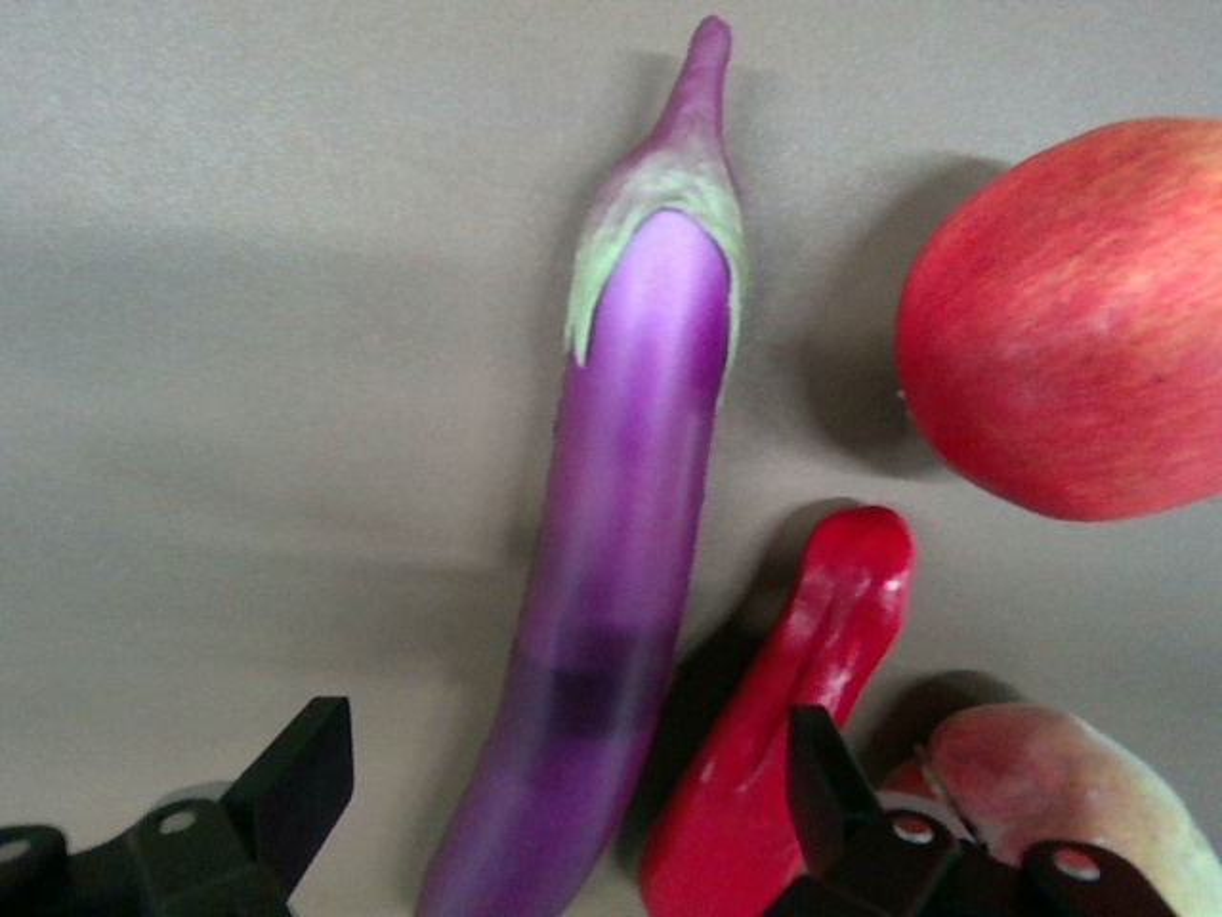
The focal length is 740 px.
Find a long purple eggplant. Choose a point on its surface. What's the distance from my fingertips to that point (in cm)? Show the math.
Where the fingertips would meet: at (570, 746), depth ≈ 16.4 cm
Long purple eggplant: at (652, 333), depth ≈ 14.8 cm
Forward = object depth − fingertip depth = 14.8 − 16.4 = -1.6 cm
Right of the fingertips ≈ 1.7 cm
Down from the fingertips ≈ -8.9 cm
Distance = √(forward² + right² + down²) = √((-1.6)² + 1.7² + (-8.9)²) = 9.2 cm
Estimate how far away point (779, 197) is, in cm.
17.6
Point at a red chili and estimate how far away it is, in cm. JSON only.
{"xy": [718, 858], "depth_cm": 19.1}
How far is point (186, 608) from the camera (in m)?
0.200
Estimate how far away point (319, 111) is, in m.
0.168
